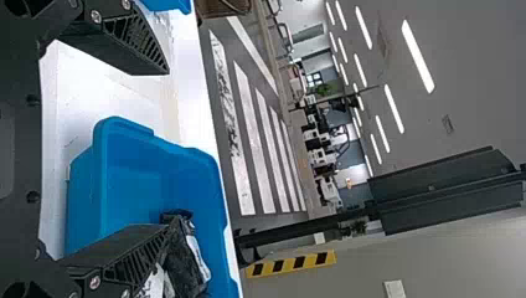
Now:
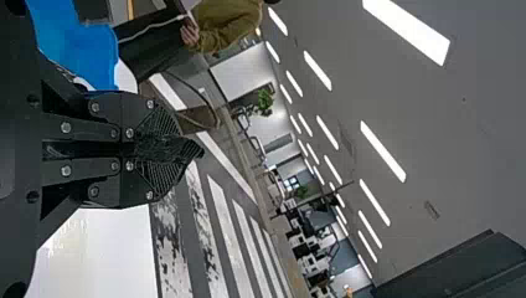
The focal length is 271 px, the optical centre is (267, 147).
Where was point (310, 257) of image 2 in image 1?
[320, 151]
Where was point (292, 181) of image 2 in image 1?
[315, 77]
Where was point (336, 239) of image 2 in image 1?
[348, 138]
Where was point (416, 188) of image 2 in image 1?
[440, 101]
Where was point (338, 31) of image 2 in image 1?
out of view
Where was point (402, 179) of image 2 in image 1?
[429, 90]
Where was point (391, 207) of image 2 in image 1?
[408, 117]
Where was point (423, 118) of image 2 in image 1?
[475, 25]
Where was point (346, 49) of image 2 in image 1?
out of view
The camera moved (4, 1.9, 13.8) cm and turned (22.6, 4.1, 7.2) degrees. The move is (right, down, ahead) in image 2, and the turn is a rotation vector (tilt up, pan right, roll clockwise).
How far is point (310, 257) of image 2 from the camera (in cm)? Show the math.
Same point in image 1: (320, 151)
Lens distortion: small
With the camera's turn undone = (320, 151) rotated by (-22.6, -4.1, -7.2) degrees = (311, 257)
Disparity in x = 311 − 310 = 1 px, too small to triangulate
Depth ≈ 886.8 cm
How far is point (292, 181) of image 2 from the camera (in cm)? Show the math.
Same point in image 1: (315, 77)
Lens distortion: small
With the camera's turn undone = (315, 77) rotated by (-22.6, -4.1, -7.2) degrees = (292, 181)
Disparity in x = 292 − 292 = 0 px, too small to triangulate
Depth ≈ 844.4 cm
